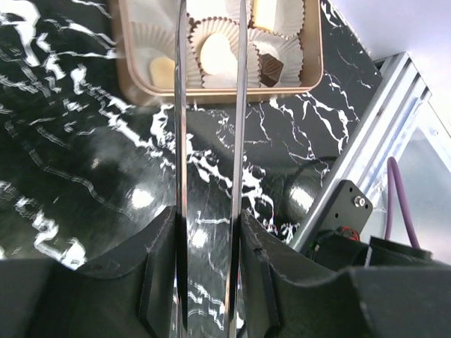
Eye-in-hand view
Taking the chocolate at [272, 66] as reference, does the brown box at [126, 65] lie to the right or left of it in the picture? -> Left.
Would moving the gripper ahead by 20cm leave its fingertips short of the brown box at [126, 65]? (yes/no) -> No.
